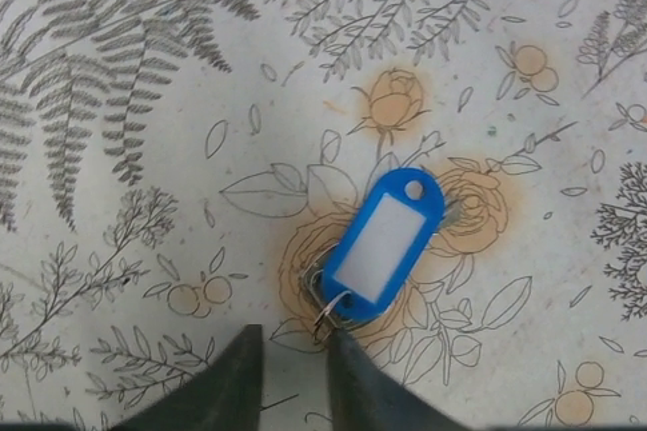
Q: How wide is the blue-tagged key, for grasping purposes? Measure in centimeters. Answer in a sentence.
A: That'd be about 2 centimeters.
Q: How long is the blue-tagged key, measured along its longest visible side? Measure in centimeters. Answer in a sentence.
A: It's about 5 centimeters long.
